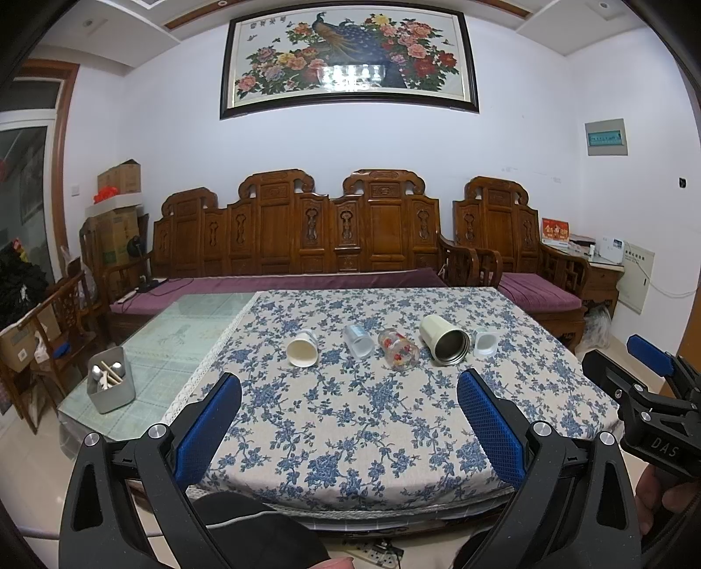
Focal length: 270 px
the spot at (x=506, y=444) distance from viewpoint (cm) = 6.7
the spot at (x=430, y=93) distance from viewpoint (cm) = 138.1
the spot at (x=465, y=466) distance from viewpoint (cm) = 32.3
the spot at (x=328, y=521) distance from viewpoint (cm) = 32.7
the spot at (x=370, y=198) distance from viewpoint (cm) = 162.5
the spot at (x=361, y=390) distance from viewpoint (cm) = 51.4
